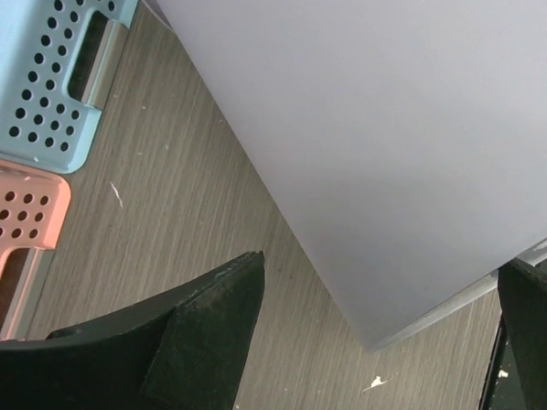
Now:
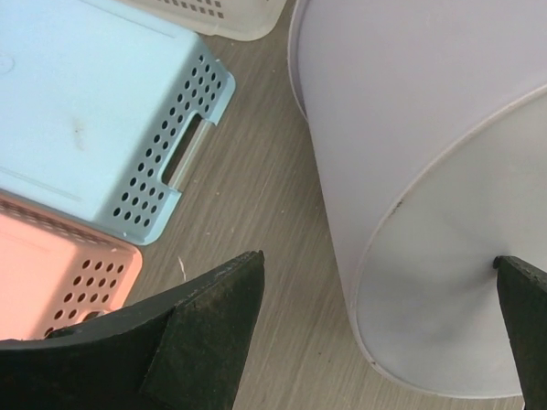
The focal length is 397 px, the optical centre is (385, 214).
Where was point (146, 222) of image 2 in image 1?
[64, 146]
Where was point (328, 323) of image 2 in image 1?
[286, 238]
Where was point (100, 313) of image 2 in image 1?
[31, 251]
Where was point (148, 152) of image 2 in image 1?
[38, 57]
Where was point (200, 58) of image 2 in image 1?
out of view
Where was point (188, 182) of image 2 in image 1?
[107, 98]
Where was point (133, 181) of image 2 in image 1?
[26, 94]
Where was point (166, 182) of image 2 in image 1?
[77, 98]
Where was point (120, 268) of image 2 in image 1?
[43, 200]
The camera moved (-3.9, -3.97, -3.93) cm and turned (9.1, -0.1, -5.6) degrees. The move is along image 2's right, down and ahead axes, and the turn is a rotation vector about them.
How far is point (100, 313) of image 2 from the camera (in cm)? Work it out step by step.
In image 1: (31, 251)
Lens distortion: small
Corrected for the turn = (31, 251) rotated by (-9.1, 0.1, 5.6) degrees = (20, 280)
Shift in x = 20 - 100 = -80 px
Pixels from centre = 20 - 385 = -365 px
Depth = (focal length × move right - pixels from centre × move ahead) / shift = (397 × (-3.9) - (-365) × (-3.93)) / (-80) = (-1548.3 - 1434.45) / (-80) = -2982.75 / (-80) = 37.3 cm
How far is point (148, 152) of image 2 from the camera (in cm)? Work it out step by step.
In image 1: (38, 57)
Lens distortion: small
Corrected for the turn = (38, 57) rotated by (-9.1, 0.1, 5.6) degrees = (71, 96)
Shift in x = 71 - 148 = -77 px
Pixels from centre = 71 - 385 = -314 px
Depth = (focal length × move right - pixels from centre × move ahead) / shift = (397 × (-3.9) - (-314) × (-3.93)) / (-77) = (-1548.3 - 1234.02) / (-77) = -2782.32 / (-77) = 36.1 cm
